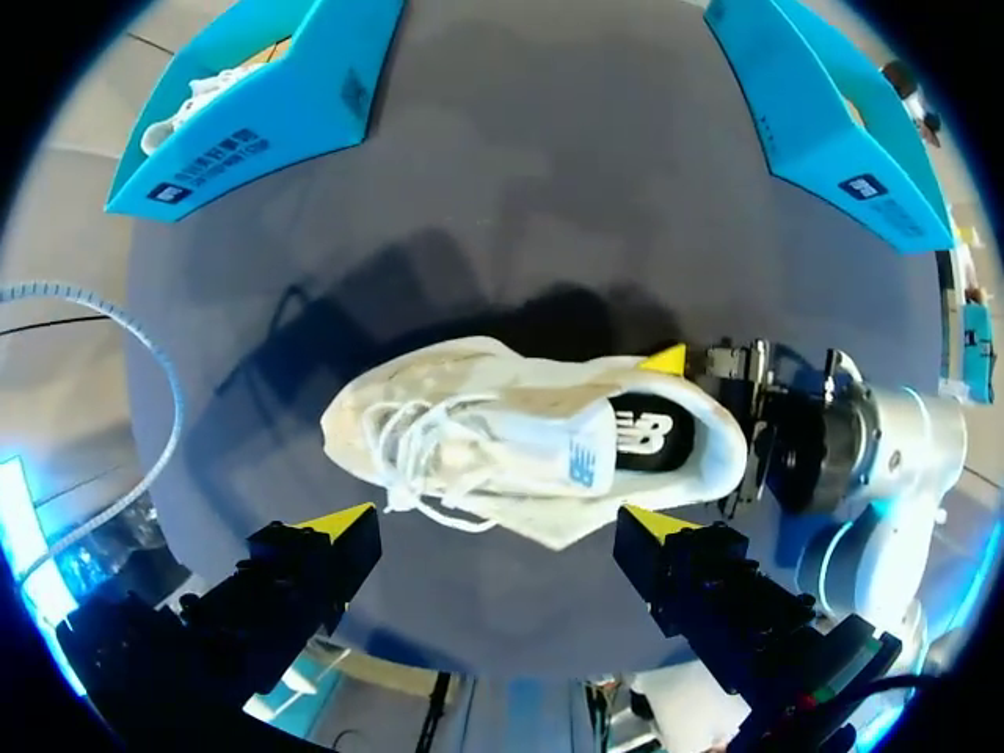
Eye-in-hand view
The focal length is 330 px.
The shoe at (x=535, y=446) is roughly 10.0 centimetres across.
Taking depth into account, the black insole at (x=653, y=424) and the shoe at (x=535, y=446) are 10.4 centimetres apart.
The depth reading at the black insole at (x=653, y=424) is 21.8 centimetres.
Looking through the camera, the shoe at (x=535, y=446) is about 16.8 centimetres away.
